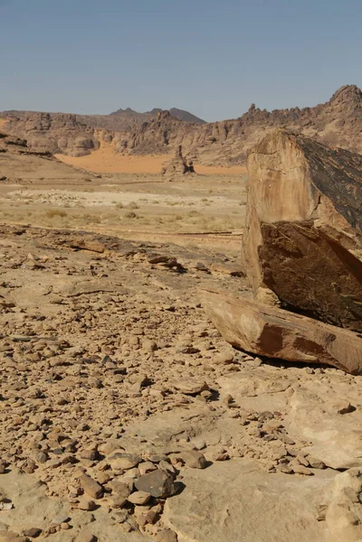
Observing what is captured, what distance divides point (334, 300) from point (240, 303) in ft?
3.38

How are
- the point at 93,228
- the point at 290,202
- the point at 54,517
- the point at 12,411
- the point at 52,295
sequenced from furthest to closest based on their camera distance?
the point at 93,228 → the point at 52,295 → the point at 290,202 → the point at 12,411 → the point at 54,517

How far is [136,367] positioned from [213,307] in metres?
1.29

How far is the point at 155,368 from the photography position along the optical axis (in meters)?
6.41

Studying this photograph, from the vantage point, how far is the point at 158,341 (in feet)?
23.9

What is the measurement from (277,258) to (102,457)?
10.1 feet

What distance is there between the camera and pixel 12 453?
4.43m

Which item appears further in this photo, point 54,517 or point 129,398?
point 129,398

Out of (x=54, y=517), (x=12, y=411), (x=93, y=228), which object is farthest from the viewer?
(x=93, y=228)

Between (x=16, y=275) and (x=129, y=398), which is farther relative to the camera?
(x=16, y=275)

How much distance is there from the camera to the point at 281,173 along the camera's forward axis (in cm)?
627

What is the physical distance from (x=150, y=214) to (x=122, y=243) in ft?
48.7

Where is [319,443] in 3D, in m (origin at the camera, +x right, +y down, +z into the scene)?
(1.12, 1.40, 4.86)

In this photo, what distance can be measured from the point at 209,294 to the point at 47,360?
2097 mm

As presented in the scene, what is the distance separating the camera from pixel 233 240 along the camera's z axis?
18234 millimetres

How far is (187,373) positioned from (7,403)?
1.95 metres

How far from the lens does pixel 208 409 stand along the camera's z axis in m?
5.50

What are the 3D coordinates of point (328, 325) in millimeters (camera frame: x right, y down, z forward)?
(1612, 596, 6562)

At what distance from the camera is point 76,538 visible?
360 cm

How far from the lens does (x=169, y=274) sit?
11250 millimetres

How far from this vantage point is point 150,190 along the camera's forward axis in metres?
49.4

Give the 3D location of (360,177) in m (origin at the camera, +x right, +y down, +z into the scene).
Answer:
(1.90, -0.99, 6.39)

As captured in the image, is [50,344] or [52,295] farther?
[52,295]
